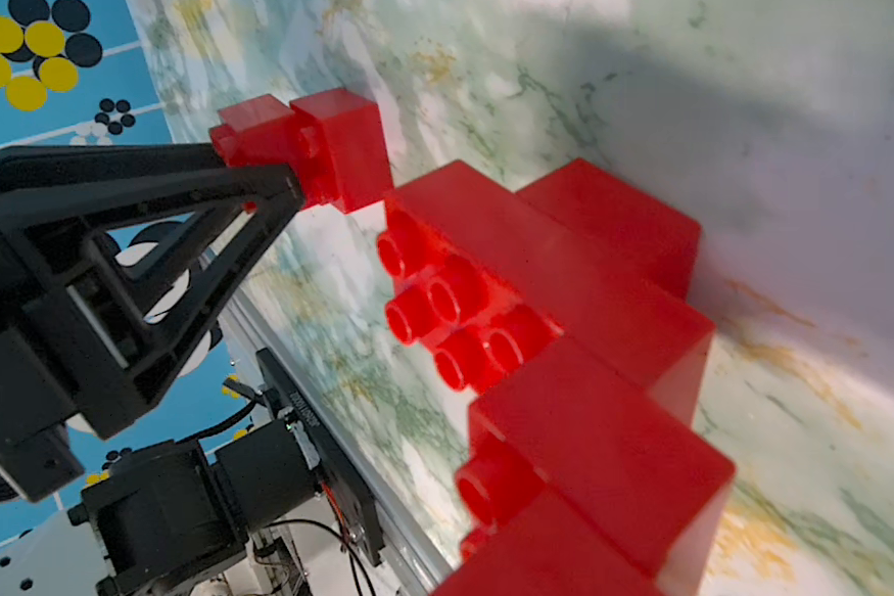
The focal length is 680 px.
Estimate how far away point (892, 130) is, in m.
0.095
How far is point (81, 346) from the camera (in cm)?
19.0
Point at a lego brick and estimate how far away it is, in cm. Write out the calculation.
Pixel: (565, 428)
Edge pixels: (469, 410), (721, 511)
Span in the image = sqrt((721 - 469)**2 + (511 - 410)**2) = 271 px
Real span ~ 3.4 cm
Distance = focal length * real span / span in the image = 680 * 3.4 / 271 = 8.5 cm
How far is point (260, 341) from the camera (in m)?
0.600
